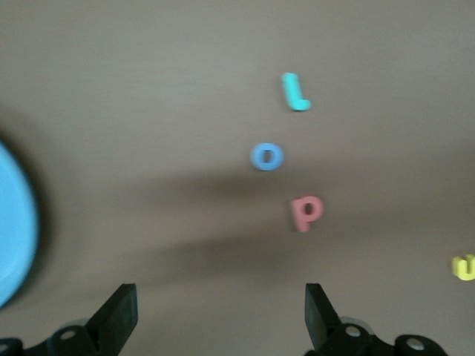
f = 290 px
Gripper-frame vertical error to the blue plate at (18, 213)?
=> 3.0 cm up
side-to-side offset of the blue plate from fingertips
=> 17.2 cm to the left
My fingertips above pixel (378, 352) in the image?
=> yes
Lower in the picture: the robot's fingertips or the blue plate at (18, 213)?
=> the robot's fingertips
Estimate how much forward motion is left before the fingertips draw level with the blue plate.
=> 7.3 cm
